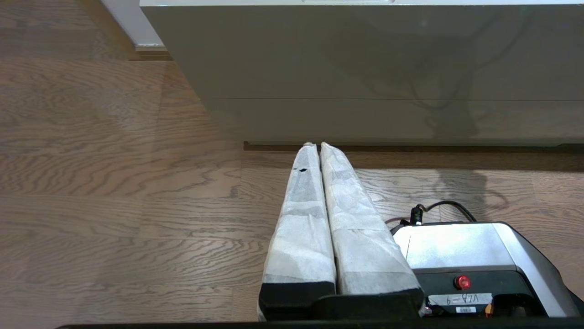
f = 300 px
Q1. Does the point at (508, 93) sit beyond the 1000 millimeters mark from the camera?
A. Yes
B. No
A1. B

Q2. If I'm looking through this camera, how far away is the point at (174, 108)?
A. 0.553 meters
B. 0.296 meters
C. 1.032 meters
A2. C

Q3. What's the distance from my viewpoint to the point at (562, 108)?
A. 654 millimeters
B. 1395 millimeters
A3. A

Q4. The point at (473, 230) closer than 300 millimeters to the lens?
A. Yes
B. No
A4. B

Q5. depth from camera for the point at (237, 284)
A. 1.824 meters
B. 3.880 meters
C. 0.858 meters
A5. C

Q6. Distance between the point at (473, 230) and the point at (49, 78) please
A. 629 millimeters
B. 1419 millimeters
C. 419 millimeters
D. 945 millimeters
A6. B

